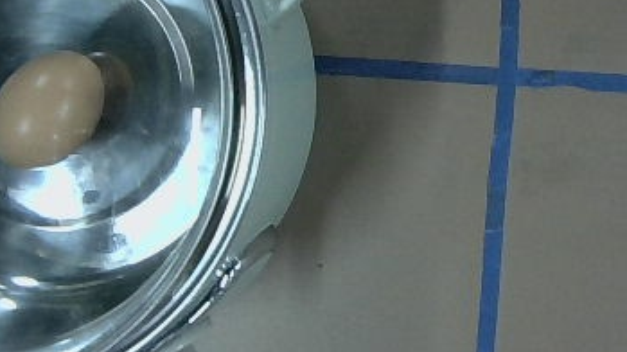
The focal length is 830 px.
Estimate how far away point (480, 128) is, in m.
0.45
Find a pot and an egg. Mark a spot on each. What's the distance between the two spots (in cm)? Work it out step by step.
Pot: at (87, 79), depth ≈ 37.0 cm
Egg: at (51, 103), depth ≈ 36.4 cm
Difference in the image plane ≈ 1.7 cm
Depth difference = 37.0 - 36.4 = 0.6 cm
Total distance = √(difference in the image plane² + depth difference²) = √(1.7² + 0.6²) = 1.8 cm
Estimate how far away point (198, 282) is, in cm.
31.9
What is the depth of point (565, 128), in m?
0.45
